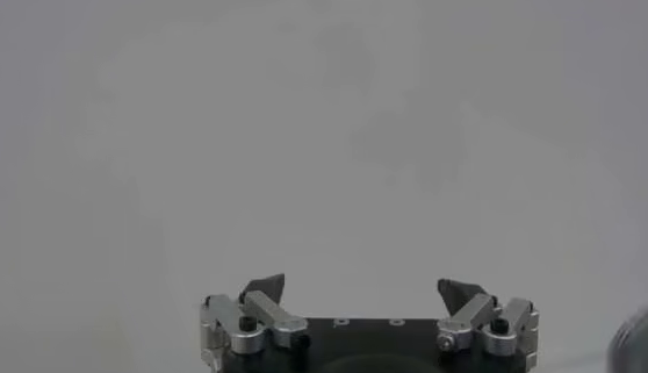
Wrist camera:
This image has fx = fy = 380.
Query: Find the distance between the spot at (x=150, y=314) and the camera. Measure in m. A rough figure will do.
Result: 0.43
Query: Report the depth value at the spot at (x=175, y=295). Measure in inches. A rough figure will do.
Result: 17
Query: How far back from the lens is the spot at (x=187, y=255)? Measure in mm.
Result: 423
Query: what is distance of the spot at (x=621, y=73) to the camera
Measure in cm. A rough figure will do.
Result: 47
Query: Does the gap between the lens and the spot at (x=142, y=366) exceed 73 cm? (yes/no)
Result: no
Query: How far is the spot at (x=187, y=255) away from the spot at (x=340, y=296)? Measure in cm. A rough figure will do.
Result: 18
